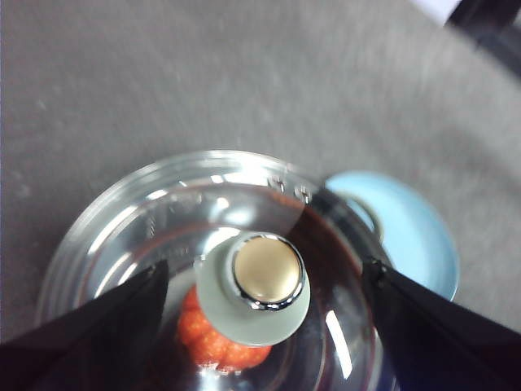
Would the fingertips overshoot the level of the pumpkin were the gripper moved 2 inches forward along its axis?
no
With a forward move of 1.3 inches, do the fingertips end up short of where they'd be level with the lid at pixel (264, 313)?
yes
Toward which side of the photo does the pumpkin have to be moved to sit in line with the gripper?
right
